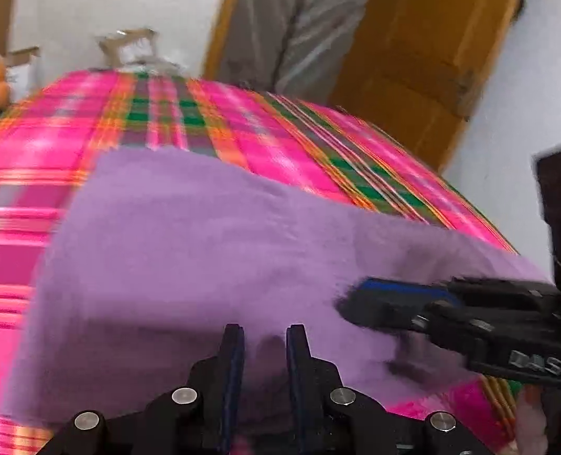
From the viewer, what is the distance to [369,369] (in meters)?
0.149

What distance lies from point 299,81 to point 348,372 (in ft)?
6.229

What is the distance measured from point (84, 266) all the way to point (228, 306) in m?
0.076

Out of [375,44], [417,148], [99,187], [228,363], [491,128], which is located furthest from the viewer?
[375,44]

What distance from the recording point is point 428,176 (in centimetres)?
56.1

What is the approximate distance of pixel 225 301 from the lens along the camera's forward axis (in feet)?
0.503

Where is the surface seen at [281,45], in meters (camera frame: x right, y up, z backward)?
(0.015, 1.032, -1.623)

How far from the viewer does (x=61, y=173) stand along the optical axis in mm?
229

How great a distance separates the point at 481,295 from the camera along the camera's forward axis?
0.530 feet

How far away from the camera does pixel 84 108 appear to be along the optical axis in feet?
1.175

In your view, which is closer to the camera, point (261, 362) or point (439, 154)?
point (261, 362)

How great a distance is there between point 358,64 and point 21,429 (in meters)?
1.927

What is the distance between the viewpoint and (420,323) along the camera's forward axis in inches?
5.33

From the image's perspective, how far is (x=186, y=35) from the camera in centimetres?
120.2

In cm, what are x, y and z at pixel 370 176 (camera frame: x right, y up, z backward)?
(12.3, 7.1, -42.9)

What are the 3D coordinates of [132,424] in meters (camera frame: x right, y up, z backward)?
(-0.037, -0.049, -0.064)

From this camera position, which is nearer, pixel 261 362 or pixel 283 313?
pixel 261 362

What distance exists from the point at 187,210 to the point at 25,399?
14.4 cm

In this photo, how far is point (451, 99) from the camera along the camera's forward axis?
3.291ft

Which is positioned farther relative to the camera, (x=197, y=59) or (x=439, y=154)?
(x=197, y=59)

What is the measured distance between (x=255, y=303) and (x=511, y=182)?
1.129m

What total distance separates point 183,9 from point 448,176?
1.347 meters

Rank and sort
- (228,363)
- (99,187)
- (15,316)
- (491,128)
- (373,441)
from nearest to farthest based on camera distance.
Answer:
(373,441), (228,363), (15,316), (99,187), (491,128)
